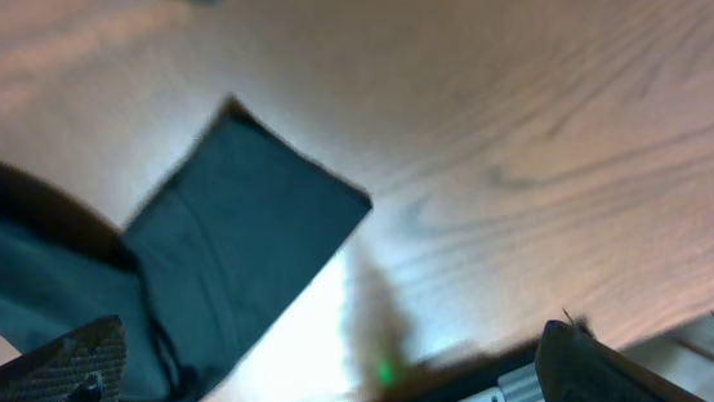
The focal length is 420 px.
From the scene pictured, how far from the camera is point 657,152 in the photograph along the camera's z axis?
35.2cm

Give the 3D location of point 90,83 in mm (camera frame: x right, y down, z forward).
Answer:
(-164, -73, 245)

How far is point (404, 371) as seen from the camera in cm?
40.6

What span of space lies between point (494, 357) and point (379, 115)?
0.912 feet

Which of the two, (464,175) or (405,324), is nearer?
(464,175)

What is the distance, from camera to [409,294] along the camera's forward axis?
0.365 metres

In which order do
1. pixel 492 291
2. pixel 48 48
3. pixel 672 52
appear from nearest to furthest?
pixel 48 48 → pixel 672 52 → pixel 492 291

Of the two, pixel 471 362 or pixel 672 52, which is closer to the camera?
pixel 672 52

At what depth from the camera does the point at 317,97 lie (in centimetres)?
27.7

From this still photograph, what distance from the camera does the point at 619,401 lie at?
0.072m

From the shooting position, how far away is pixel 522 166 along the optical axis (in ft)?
1.091

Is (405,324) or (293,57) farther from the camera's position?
(405,324)

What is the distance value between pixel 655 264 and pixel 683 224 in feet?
0.144

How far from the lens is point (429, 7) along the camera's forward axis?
26.7 cm

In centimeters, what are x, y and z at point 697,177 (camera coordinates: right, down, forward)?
(29.0, -2.0, 37.2)

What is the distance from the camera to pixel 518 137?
1.051 feet

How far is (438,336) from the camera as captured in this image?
1.295 feet

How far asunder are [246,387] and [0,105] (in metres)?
0.291

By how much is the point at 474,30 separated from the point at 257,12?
14.2 centimetres

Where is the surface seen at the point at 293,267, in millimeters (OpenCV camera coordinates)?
(-51, 52, 330)

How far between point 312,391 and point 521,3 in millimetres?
362

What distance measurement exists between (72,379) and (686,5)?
399 mm

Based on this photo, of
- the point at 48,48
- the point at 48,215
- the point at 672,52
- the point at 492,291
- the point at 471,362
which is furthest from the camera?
the point at 471,362
